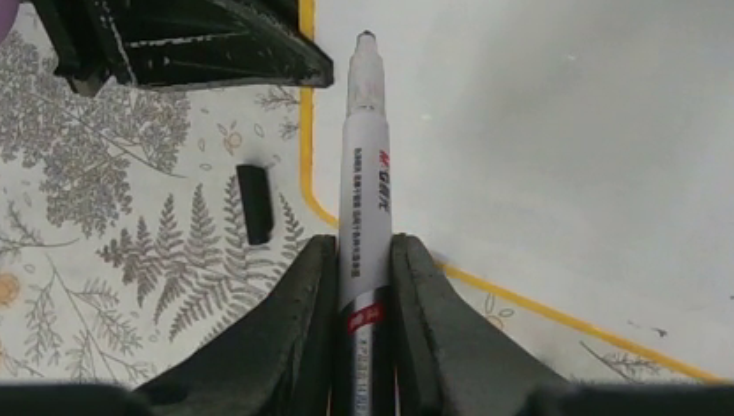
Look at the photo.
Prompt: depth from camera for the spot at pixel <510, 141>
Report lengths in millimeters. Digits only.
Response: 285

Prompt: depth from camera for the spot at pixel <639, 140>
Report lengths in millimeters. Digits only.
Response: 257

Prompt: depth from camera for the spot at pixel <456, 37>
Report lengths in millimeters. Digits only.
Response: 264

